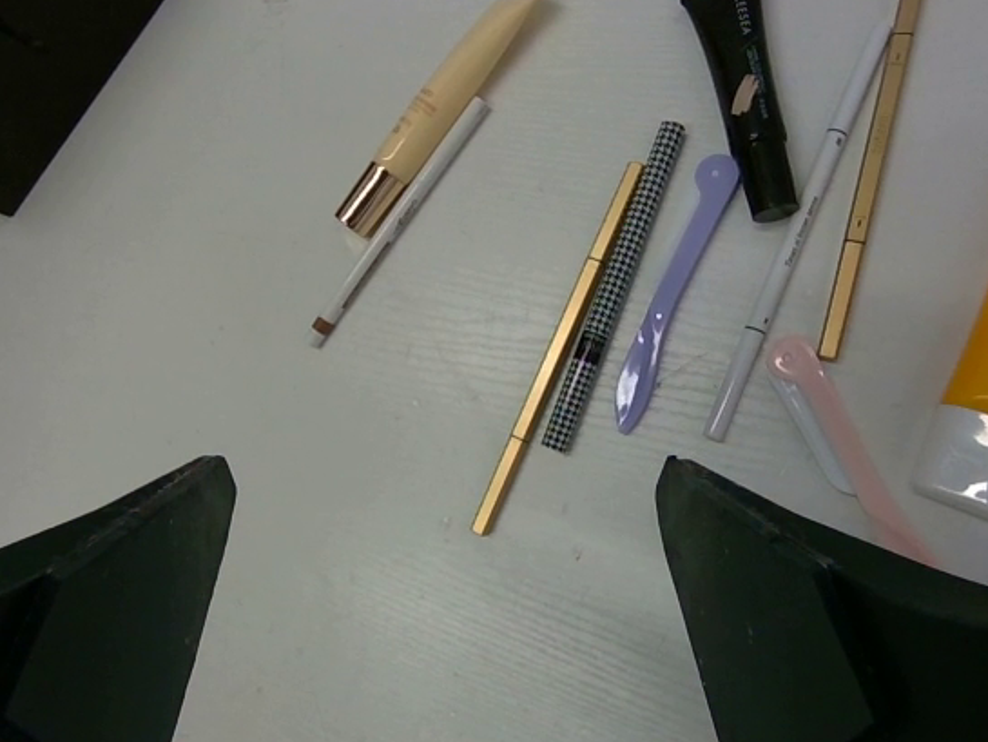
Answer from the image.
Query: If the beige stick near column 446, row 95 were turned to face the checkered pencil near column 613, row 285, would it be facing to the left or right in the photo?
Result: Right.
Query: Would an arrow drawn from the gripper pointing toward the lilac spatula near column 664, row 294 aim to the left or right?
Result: Right.
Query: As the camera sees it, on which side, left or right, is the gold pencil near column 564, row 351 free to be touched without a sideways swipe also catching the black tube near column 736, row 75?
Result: Left.
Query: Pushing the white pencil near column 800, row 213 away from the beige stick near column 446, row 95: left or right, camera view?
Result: Right.
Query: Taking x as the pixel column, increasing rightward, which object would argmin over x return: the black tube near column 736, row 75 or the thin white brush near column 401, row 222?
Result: The thin white brush.
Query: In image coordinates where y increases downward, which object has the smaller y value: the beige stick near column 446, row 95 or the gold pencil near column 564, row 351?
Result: The beige stick.
